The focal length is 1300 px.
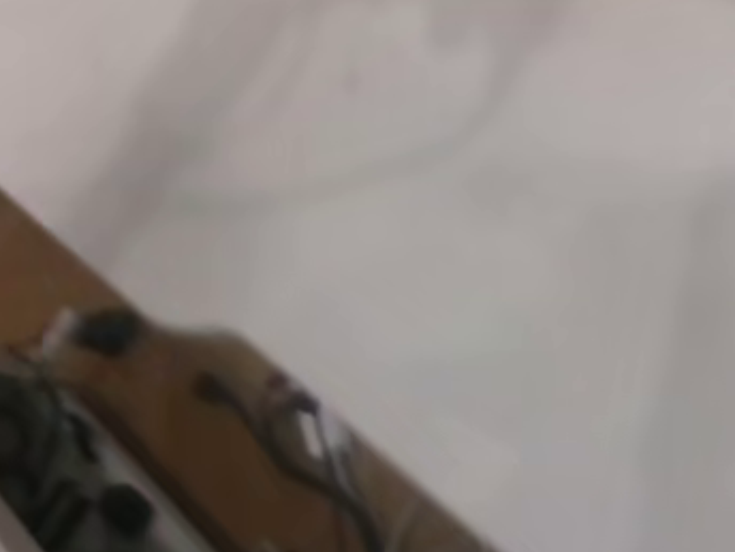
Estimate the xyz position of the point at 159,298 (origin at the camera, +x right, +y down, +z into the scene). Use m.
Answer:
(-0.108, 0.012, 0.682)

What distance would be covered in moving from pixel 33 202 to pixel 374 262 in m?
0.250

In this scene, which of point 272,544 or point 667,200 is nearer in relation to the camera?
point 667,200

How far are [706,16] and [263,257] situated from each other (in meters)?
0.239

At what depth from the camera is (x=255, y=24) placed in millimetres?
698

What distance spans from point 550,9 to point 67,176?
303 millimetres

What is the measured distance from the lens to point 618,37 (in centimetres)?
56.7

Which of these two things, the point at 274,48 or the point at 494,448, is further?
the point at 274,48

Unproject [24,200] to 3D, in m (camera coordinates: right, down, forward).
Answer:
(-0.197, -0.043, 0.770)

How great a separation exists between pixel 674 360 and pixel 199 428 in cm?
121.8

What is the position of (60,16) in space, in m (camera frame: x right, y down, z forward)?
(-0.179, -0.151, 0.794)

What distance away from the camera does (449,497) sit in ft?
1.803

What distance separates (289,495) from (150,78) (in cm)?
90.6

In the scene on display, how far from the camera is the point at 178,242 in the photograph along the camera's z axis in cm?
68.5

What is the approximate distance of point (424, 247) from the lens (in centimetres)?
59.5

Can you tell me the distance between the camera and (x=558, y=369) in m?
0.538

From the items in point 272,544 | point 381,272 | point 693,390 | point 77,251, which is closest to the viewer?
point 693,390

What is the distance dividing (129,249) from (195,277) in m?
0.053

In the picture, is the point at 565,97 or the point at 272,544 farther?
the point at 272,544

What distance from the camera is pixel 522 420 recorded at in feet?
1.772

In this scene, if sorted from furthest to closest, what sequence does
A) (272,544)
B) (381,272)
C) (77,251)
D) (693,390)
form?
(272,544)
(77,251)
(381,272)
(693,390)

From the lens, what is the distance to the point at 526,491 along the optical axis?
1.738 feet

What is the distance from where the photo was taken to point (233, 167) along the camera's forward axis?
2.225 ft
